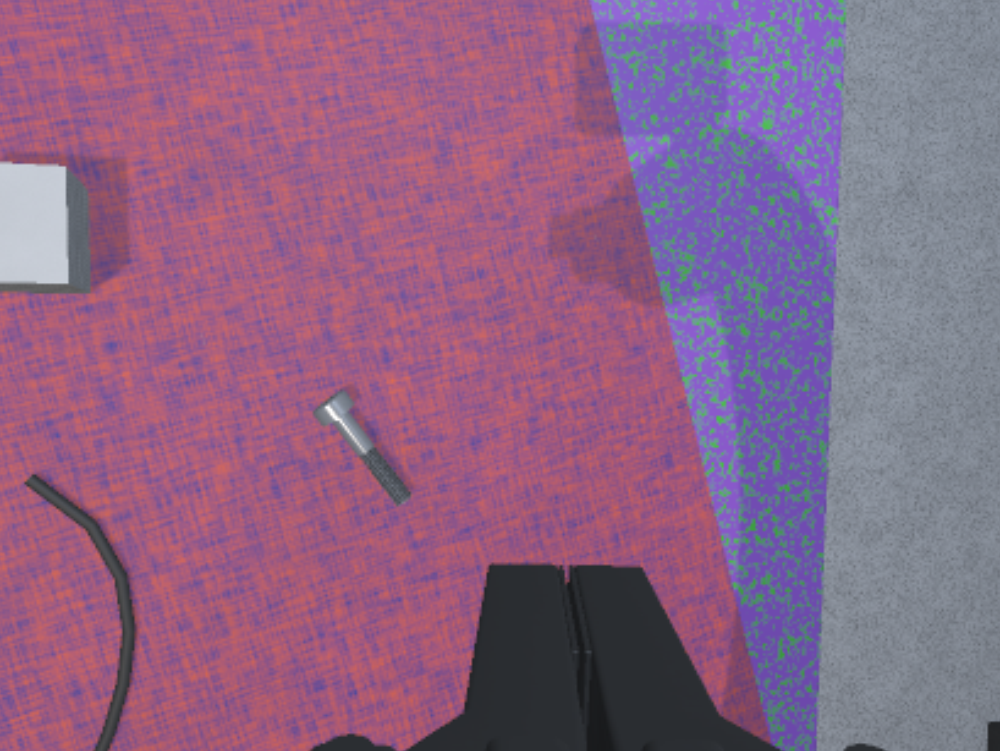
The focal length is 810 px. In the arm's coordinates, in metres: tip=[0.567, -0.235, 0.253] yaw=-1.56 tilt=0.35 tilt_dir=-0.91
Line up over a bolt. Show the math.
Bolt: pixel (360, 443)
Going straight down, the gripper lands at: (337, 440)
Error right in the picture ≈ 0.010 m
Error up in the picture ≈ 0.000 m
Picture right, in the arm's axes = (cos(yaw), sin(yaw)) = (cos(-1.56), sin(-1.56)) = (0.011, -1.000)
Picture up, in the arm's axes = (-sin(yaw), cos(yaw)) = (1.000, 0.011)
Move = error right × picture right + error up × picture up = 0.010 × (0.011, -1.000) + 0.000 × (1.000, 0.011) = (0.000, -0.010) m
New position = tip + move = (0.567, -0.235) + (0.000, -0.010) = (0.567, -0.245) m
Distance to move = √(0.000² + (-0.010)²) = 0.010 m
Lined up already (within 0.02 m)? 0.010 < 0.02, so yes
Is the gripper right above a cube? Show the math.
Cube: pixel (8, 228)
Going straight down, the gripper lands at: (337, 440)
Error right in the picture ≈ -0.134 m
Error up in the picture ≈ 0.087 m
Picture right, in the arm's axes = (cos(yaw), sin(yaw)) = (cos(-1.56), sin(-1.56)) = (0.011, -1.000)
Picture up, in the arm's axes = (-sin(yaw), cos(yaw)) = (1.000, 0.011)
Move = error right × picture right + error up × picture up = -0.134 × (0.011, -1.000) + 0.087 × (1.000, 0.011) = (0.086, 0.135) m
New position = tip + move = (0.567, -0.235) + (0.086, 0.135) = (0.653, -0.100) m
Distance to move = √(0.086² + 0.135²) = 0.160 m
Lined up (within 0.02 m)? 0.160 ≥ 0.02, so no
